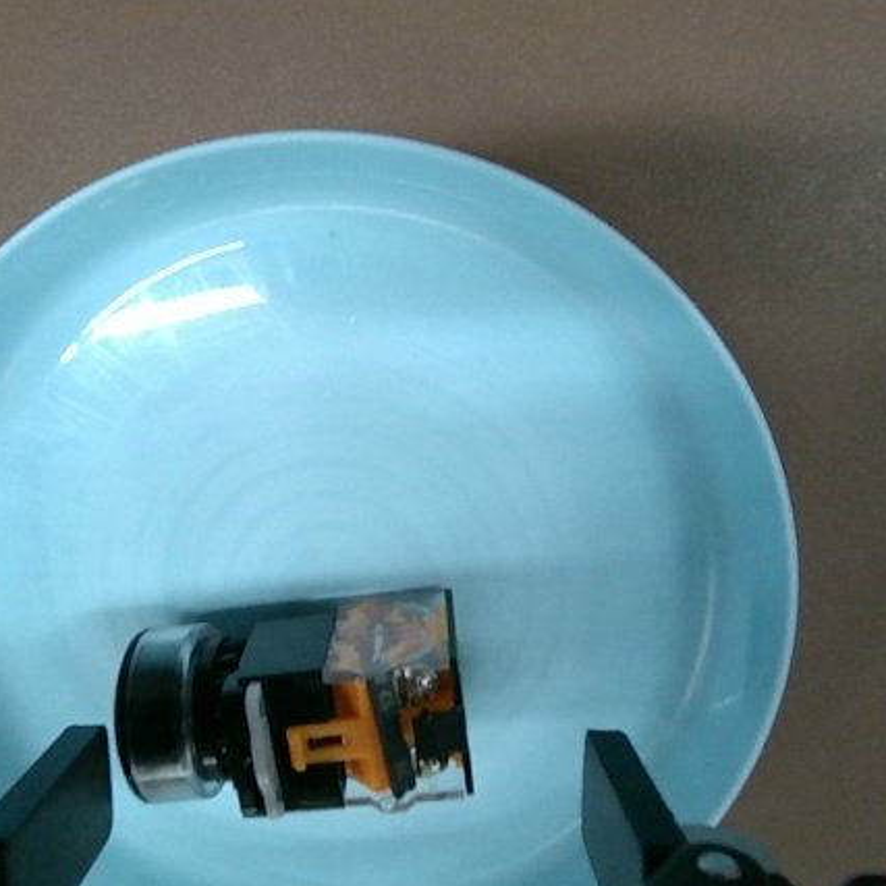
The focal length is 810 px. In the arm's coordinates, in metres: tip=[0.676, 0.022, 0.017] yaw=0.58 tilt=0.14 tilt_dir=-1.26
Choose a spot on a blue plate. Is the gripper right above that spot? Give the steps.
Blue plate: pixel (326, 297)
Going straight down, the gripper lands at: (355, 718)
Offset right in the image: about -0.002 m
Offset up in the image: about 0.096 m
Image right, in the arm's axes = (cos(yaw), sin(yaw)) = (cos(0.58), sin(0.58)) = (0.836, 0.548)
Image up, in the arm's axes = (-sin(yaw), cos(yaw)) = (-0.548, 0.836)
Move = offset right * image right + offset up * image up = -0.002 * (0.836, 0.548) + 0.096 * (-0.548, 0.836) = (-0.054, 0.079) m
Target = tip + move = (0.676, 0.022) + (-0.054, 0.079) = (0.622, 0.101) m
Length of the move = sqrt((-0.054)^2 + 0.079^2) = 0.096 m
Lined up (within 0.02 m)? 0.096 >= 0.02, so no
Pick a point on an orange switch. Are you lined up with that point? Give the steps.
Orange switch: pixel (297, 710)
Going straight down, the gripper lands at: (355, 718)
Offset right in the image: about -0.007 m
Offset up in the image: about 0.025 m
Image right, in the arm's axes = (cos(yaw), sin(yaw)) = (cos(0.58), sin(0.58)) = (0.836, 0.548)
Image up, in the arm's axes = (-sin(yaw), cos(yaw)) = (-0.548, 0.836)
Move = offset right * image right + offset up * image up = -0.007 * (0.836, 0.548) + 0.025 * (-0.548, 0.836) = (-0.020, 0.017) m
Target = tip + move = (0.676, 0.022) + (-0.020, 0.017) = (0.656, 0.039) m
Length of the move = sqrt((-0.020)^2 + 0.017^2) = 0.026 m
Lined up (within 0.02 m)? 0.026 >= 0.02, so no
